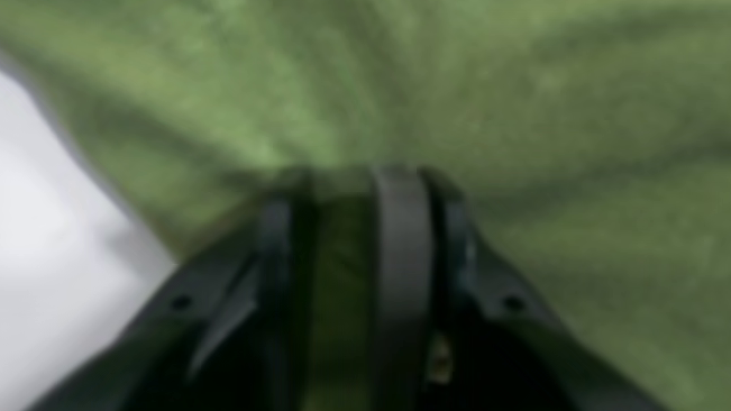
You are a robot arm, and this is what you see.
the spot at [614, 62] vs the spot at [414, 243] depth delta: 0.030 m
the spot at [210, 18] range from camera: 0.124 m
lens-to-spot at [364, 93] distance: 0.121 m
